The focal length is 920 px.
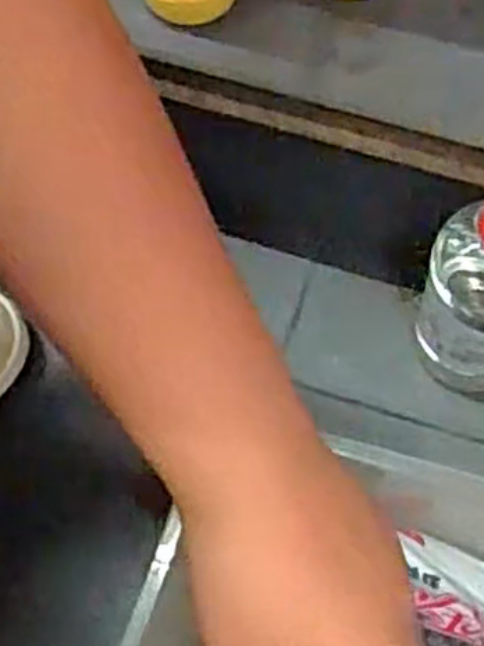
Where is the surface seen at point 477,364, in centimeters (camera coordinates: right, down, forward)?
(13.1, 2.3, 50.6)

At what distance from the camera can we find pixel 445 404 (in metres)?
0.56

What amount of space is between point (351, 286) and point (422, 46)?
18.6 cm

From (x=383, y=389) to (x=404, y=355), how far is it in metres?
0.03

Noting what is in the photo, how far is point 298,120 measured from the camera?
1.531 ft

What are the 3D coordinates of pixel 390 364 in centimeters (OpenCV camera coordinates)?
(9.3, 2.5, 57.0)

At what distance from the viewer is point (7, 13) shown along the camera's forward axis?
0.22 metres

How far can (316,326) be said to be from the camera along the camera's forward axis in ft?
1.91

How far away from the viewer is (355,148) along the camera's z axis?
466 mm

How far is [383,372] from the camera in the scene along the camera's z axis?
56.8cm

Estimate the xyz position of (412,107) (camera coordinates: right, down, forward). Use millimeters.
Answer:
(83, -104, 441)

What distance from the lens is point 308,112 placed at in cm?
46.1

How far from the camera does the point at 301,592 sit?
0.935 feet

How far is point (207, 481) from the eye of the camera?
0.901 feet

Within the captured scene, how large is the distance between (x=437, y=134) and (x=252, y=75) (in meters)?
0.10
